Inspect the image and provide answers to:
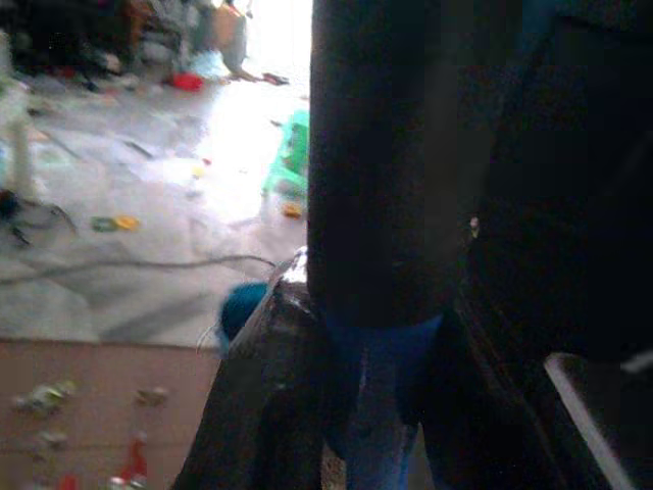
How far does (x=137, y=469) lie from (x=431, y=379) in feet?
3.078

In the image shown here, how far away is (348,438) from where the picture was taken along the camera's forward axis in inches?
2.97

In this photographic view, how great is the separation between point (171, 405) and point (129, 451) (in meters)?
0.120

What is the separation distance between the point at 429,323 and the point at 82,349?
1124 mm

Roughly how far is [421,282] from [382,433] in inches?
1.27

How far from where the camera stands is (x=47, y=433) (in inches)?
32.62

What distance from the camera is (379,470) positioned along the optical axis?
0.263 feet

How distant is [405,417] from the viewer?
0.245ft

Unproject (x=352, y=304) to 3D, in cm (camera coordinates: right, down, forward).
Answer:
(0.4, 1.0, 6.3)

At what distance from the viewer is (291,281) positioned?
0.069 meters

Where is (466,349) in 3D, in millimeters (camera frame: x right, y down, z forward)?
(21, 16, 62)

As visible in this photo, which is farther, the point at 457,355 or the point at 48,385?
the point at 48,385

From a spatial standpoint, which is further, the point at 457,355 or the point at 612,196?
the point at 612,196

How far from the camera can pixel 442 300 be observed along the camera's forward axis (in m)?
0.064

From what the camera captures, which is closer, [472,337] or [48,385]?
[472,337]

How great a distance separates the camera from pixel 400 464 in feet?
0.275

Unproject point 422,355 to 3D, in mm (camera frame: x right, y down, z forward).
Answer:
(16, 19, 67)

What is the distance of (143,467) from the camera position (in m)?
0.820

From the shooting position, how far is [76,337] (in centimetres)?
101.4

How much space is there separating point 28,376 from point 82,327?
16.0cm
